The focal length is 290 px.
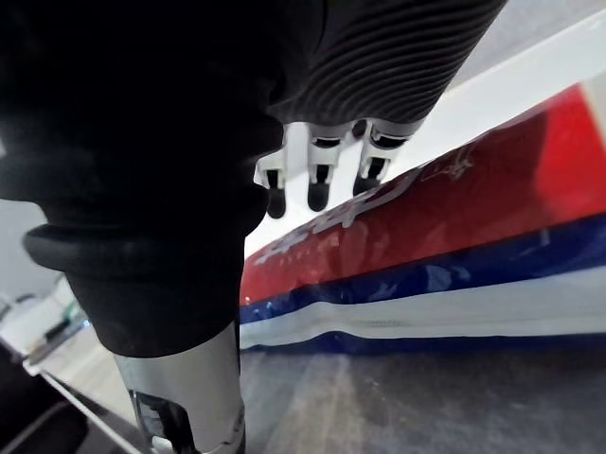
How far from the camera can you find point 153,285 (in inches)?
2.24

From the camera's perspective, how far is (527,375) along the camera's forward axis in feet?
0.271

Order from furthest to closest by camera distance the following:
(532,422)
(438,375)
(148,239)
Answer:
(438,375)
(532,422)
(148,239)

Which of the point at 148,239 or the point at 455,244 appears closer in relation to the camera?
the point at 148,239

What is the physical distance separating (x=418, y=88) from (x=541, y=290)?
6.4cm

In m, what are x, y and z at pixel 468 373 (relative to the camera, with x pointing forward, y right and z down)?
(0.090, 0.054, 0.043)

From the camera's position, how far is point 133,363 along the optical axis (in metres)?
0.066

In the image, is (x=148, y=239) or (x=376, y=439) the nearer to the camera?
(x=148, y=239)

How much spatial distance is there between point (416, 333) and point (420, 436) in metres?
0.031

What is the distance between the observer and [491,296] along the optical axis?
3.21 inches

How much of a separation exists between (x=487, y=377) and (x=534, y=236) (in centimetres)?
4.6

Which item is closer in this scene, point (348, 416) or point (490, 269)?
point (490, 269)

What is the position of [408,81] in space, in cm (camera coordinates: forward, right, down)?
(7.5, 2.9, -4.1)

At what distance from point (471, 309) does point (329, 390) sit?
59 mm

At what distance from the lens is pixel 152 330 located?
0.062 m

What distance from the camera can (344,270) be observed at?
0.107 meters

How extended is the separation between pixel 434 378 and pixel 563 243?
0.055 metres

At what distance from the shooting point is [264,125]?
60 millimetres

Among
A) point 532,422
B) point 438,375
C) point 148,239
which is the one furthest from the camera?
point 438,375

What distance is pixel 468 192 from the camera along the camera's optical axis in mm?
74

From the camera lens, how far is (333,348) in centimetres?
12.1

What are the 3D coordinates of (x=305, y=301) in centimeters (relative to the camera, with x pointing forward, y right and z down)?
(12.3, 0.4, 2.7)

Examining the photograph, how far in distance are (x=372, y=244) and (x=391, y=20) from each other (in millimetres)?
61
